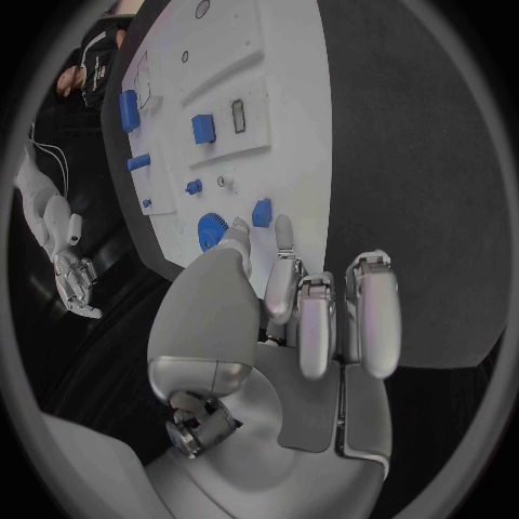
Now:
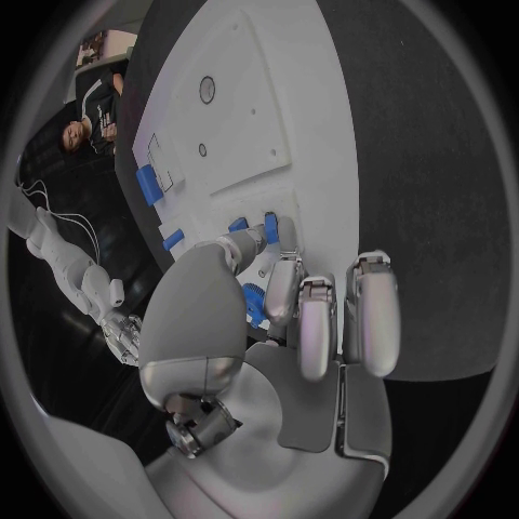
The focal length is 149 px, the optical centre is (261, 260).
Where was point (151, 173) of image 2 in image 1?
[134, 98]
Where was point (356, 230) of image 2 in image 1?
[331, 117]
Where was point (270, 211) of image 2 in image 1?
[238, 100]
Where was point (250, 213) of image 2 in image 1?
[217, 108]
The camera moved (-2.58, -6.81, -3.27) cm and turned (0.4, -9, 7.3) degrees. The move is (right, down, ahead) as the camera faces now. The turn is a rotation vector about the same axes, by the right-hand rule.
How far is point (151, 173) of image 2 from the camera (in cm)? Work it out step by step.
In image 1: (134, 98)
Lens distortion: too large to triangulate
Estimated depth ≈ 19.9 cm
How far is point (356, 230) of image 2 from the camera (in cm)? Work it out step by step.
In image 1: (331, 117)
Lens distortion: too large to triangulate
Estimated depth ≈ 10.5 cm
